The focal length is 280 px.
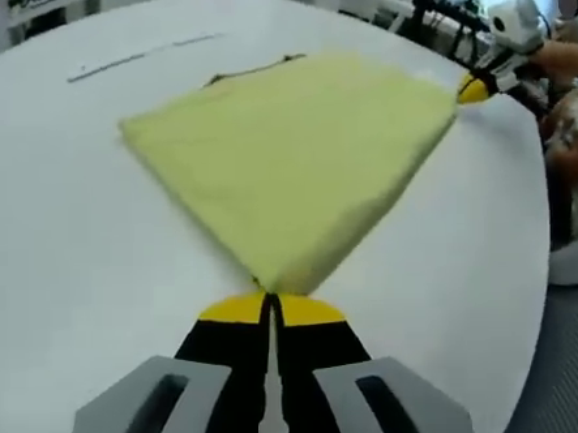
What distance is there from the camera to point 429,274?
162 millimetres

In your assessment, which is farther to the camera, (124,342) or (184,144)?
(184,144)

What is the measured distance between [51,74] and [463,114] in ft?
2.153

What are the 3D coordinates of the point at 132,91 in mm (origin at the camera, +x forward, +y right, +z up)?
(255, -179, 138)

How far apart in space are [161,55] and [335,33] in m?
0.365

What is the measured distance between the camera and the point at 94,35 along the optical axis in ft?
1.307

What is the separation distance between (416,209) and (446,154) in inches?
4.04

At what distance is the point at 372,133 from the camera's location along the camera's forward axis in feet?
0.804

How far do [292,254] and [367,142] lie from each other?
135 mm

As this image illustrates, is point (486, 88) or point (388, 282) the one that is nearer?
point (388, 282)

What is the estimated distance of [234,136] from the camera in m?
0.216

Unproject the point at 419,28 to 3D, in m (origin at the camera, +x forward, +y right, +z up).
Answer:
(0.688, 0.454, 0.603)

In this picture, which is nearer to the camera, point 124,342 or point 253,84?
point 124,342

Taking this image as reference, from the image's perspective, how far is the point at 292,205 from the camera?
177 mm

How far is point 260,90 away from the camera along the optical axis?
271 millimetres

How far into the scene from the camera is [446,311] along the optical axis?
14.7cm

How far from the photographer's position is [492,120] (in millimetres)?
338

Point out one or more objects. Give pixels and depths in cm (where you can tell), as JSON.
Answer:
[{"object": "round white table", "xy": [11, 248]}, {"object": "thin white strip", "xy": [148, 56], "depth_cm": 32.3}, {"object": "template", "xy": [251, 77], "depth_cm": 28.7}, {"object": "yellow garment", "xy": [291, 157], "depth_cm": 20.8}]
